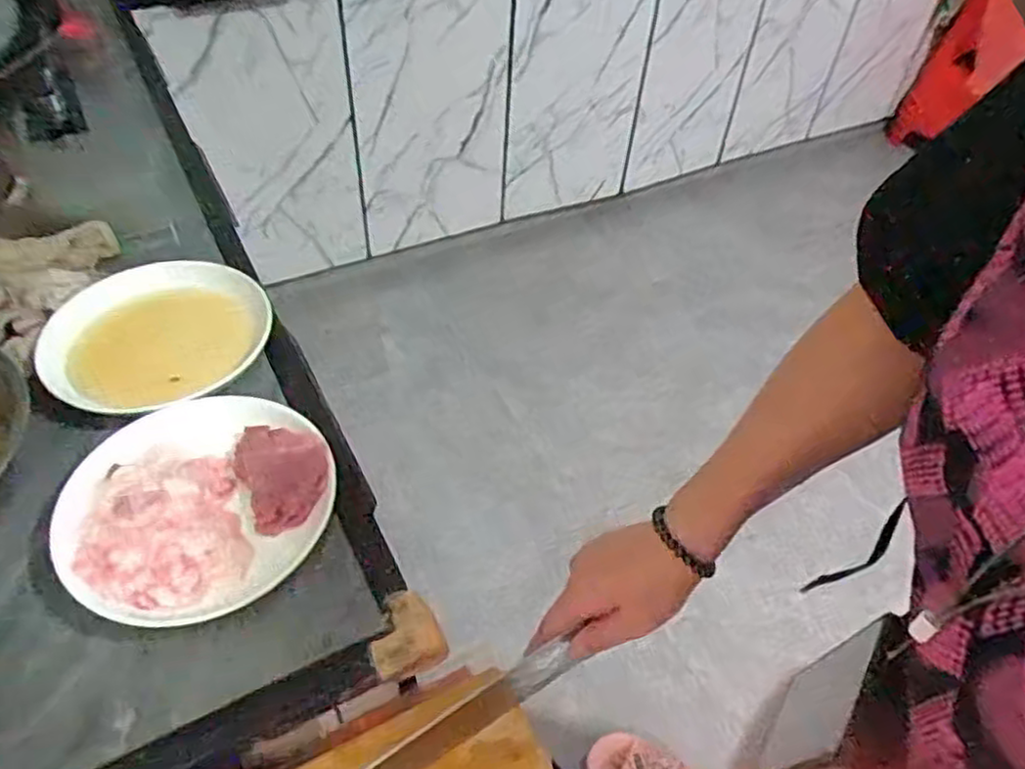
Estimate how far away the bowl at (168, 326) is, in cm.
63.5
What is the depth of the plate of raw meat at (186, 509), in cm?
53.5
